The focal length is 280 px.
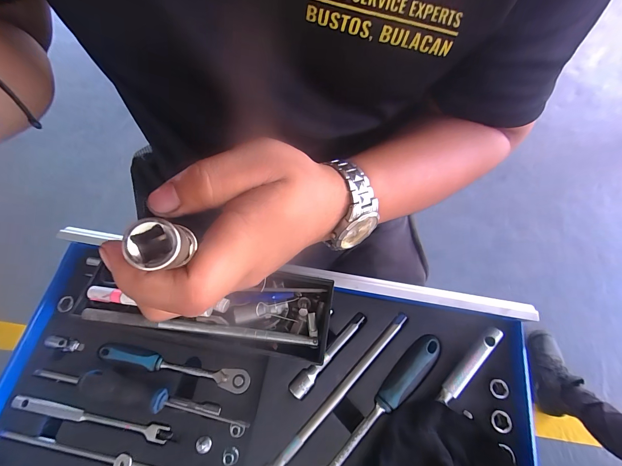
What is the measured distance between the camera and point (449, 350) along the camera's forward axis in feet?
1.114

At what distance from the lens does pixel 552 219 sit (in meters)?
1.408

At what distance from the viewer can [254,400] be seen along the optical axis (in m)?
0.323

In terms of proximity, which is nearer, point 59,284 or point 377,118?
point 377,118

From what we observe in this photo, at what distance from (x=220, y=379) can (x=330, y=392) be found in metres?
0.131

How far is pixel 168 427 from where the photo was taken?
1.041 ft

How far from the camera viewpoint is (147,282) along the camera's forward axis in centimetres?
11.1

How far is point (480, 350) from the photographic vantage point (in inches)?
13.18

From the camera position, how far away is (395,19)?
0.551 feet

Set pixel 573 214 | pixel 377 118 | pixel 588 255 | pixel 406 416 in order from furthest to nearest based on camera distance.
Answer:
pixel 573 214
pixel 588 255
pixel 406 416
pixel 377 118

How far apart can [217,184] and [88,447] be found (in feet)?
1.217

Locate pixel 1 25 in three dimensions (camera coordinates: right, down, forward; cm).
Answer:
(-25.6, -17.3, 23.4)

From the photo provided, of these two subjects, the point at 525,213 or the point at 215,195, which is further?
the point at 525,213

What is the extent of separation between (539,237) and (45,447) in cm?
174.8

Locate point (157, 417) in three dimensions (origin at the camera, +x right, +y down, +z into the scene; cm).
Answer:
(-17.1, 20.6, 31.5)

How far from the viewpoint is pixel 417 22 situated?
17.0cm

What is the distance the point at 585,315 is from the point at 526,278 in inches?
9.84

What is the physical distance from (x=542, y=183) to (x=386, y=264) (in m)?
1.695

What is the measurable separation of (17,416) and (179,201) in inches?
15.76

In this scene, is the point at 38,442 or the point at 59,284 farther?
the point at 59,284

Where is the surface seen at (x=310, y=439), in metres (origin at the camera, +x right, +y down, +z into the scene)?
(0.000, 0.227, 0.309)

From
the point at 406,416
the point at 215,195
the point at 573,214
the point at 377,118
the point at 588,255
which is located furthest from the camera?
the point at 573,214

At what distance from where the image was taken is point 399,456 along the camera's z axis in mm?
291
